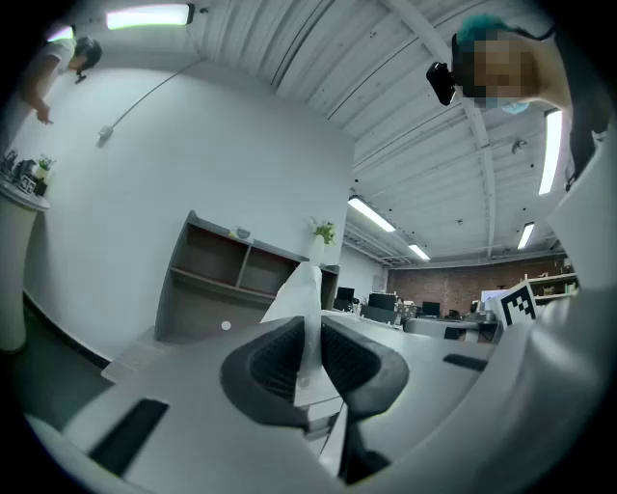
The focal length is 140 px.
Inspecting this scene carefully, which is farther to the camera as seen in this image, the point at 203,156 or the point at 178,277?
the point at 203,156

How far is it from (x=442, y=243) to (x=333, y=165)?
4.012m

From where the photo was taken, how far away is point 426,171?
5.006ft

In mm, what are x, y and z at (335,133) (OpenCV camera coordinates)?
(271, -1200, 1295)

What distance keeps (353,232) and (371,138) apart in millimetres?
2441

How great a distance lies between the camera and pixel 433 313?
11.419 feet

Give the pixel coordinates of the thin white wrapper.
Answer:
(307,290)

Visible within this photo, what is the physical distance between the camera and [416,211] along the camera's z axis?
2.411m

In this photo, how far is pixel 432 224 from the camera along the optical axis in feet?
8.493

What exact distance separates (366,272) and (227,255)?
4.697 meters

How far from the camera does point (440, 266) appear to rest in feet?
12.917

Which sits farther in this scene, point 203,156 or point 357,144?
point 357,144

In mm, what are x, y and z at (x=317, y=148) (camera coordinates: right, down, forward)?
(73, -869, 1128)

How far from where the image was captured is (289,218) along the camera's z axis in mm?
911

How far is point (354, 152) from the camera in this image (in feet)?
4.646

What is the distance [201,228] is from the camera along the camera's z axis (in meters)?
0.550

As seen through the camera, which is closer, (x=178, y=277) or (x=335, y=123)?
(x=178, y=277)

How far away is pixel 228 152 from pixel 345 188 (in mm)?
973
